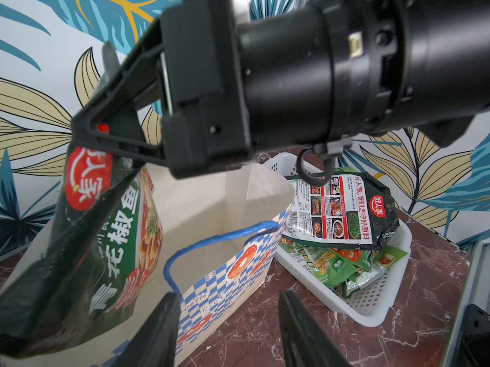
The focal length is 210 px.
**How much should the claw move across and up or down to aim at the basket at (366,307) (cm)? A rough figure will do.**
24 centimeters right, 26 centimeters down

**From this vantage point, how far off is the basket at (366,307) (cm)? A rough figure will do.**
36 centimeters

